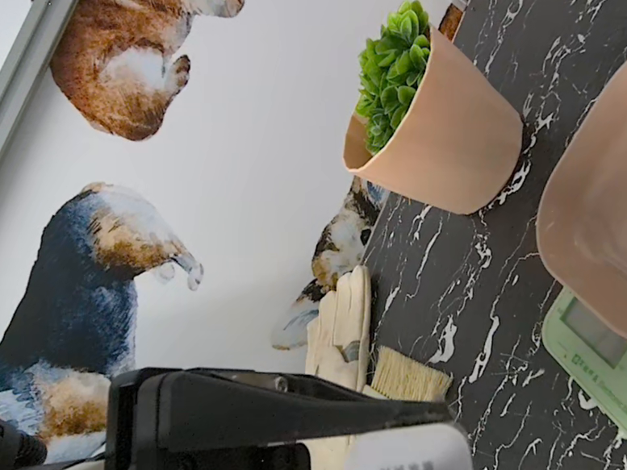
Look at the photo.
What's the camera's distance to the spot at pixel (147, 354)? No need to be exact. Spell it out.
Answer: Twenty-eight inches
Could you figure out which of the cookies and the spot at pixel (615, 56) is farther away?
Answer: No cookies visible
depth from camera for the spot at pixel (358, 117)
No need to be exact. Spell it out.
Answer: Twenty inches
